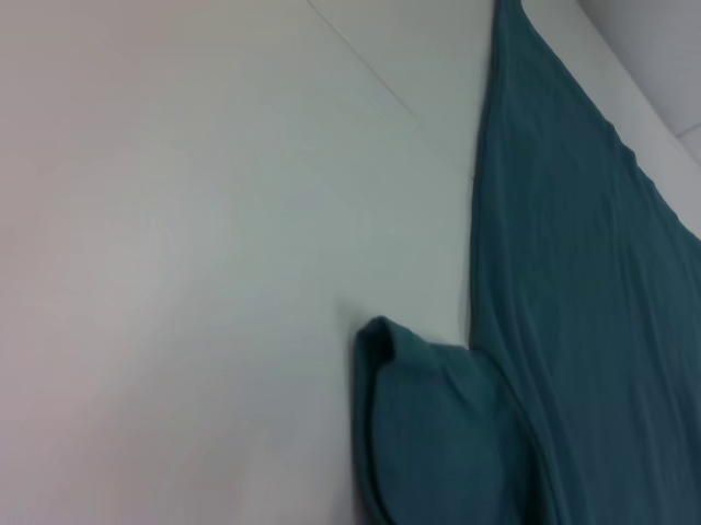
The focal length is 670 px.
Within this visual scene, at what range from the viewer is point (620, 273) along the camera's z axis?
49.4 cm

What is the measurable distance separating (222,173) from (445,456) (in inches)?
5.15

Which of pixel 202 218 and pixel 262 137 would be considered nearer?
pixel 202 218

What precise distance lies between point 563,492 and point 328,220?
153 millimetres

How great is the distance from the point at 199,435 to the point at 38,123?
0.10 meters

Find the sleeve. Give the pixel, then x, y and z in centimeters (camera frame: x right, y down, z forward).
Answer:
(439,436), at (3.6, 6.4, 25.1)

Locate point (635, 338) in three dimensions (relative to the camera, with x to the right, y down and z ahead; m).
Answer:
(0.198, 0.049, 0.456)

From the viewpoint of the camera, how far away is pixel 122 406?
0.537 ft

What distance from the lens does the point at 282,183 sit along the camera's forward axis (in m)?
0.25

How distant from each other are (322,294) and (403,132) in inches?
5.38

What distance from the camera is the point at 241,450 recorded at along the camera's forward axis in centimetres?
18.4

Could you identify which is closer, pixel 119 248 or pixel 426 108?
pixel 119 248

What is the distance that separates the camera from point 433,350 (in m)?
0.27

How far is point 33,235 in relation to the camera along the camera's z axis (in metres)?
0.17

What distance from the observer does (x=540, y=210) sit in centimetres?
43.1

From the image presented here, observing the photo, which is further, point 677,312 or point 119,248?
point 677,312

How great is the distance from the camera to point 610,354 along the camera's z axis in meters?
0.41

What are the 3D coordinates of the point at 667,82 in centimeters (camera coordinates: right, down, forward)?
(43.7, -25.0, 90.9)
